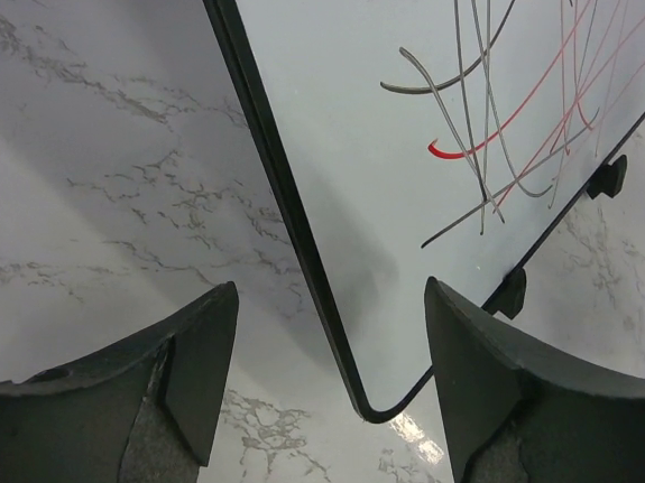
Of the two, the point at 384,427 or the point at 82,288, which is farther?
the point at 384,427

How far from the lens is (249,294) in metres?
0.230

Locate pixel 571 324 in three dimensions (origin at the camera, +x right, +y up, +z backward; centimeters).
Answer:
(17.8, -5.9, -30.9)

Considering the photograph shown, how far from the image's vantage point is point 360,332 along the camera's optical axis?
16.7 cm

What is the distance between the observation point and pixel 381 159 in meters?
0.149

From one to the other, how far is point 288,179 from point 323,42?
39mm

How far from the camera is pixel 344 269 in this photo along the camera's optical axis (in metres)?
0.152

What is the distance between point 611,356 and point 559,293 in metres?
0.066

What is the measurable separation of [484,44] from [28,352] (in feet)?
0.750

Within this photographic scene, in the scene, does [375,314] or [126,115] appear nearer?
[375,314]

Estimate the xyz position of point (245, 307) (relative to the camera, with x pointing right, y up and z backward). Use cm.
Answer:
(-4.0, -3.4, -22.8)

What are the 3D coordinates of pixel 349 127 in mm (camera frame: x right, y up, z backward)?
(8, 35, -134)

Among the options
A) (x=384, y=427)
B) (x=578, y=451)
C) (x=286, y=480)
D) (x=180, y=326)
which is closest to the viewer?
(x=578, y=451)

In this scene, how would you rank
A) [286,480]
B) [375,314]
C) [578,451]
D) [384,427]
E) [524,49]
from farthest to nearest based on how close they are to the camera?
[384,427]
[286,480]
[524,49]
[375,314]
[578,451]

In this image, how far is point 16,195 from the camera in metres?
0.200

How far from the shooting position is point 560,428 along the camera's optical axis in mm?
64

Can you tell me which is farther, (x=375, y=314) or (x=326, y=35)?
(x=375, y=314)

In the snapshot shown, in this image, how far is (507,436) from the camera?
0.081 meters

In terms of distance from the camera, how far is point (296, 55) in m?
0.115

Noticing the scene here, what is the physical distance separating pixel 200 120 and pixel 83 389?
0.649ft

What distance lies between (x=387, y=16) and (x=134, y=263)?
158mm

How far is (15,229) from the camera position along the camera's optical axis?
198mm

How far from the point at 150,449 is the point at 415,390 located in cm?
15.0
